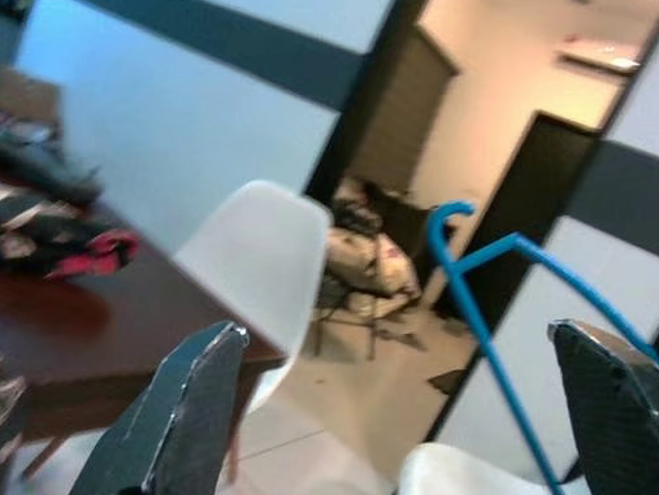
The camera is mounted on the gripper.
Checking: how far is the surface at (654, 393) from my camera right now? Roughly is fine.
77 millimetres

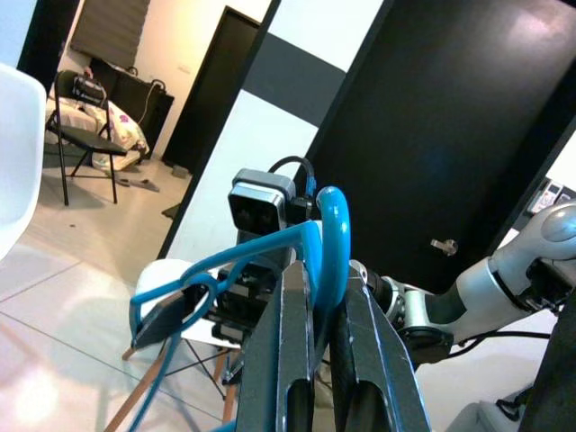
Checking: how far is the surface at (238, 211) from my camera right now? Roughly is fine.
261 millimetres

